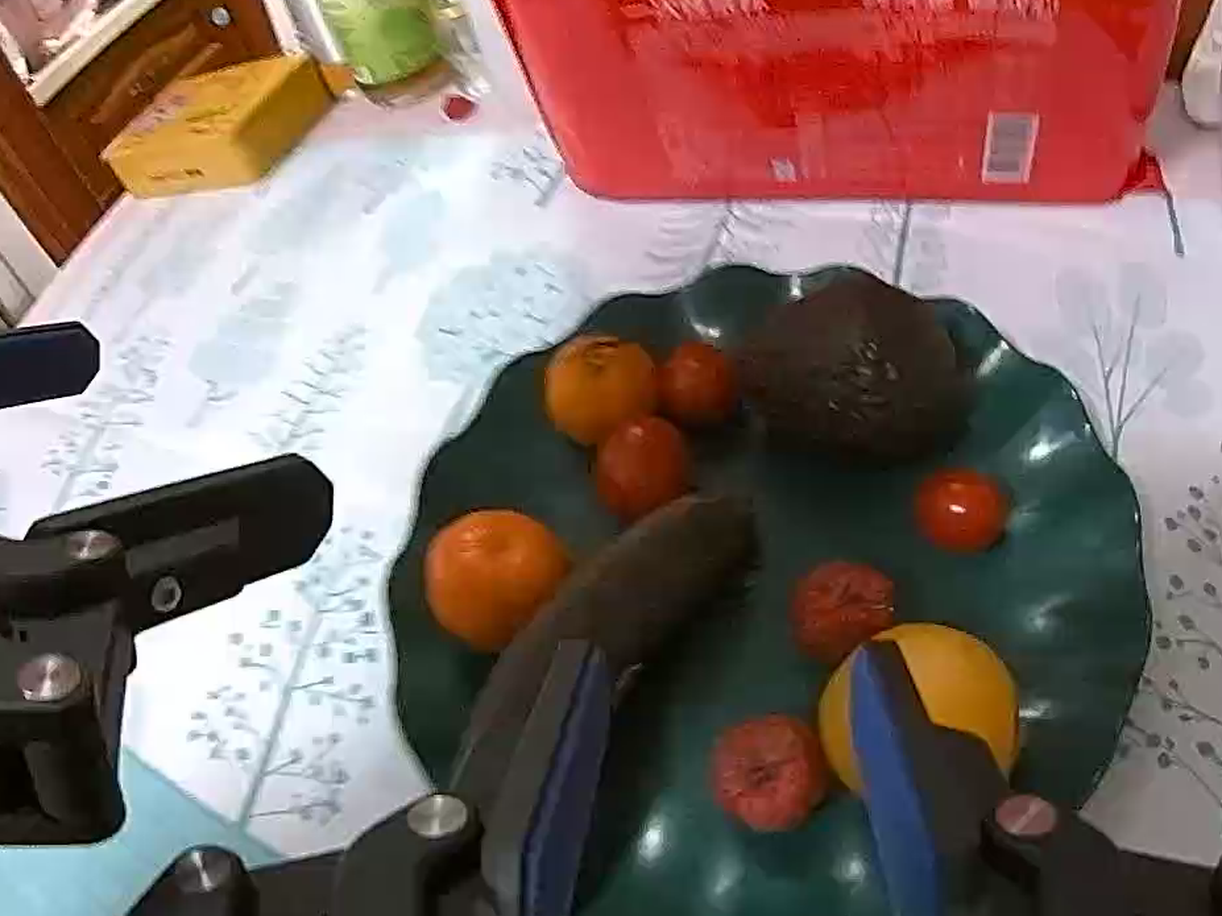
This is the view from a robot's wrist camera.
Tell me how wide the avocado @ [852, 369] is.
65 millimeters
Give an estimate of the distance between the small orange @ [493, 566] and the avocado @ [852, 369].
123 millimeters
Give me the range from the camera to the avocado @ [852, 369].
242 millimeters
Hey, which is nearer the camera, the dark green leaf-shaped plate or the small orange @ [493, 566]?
the dark green leaf-shaped plate
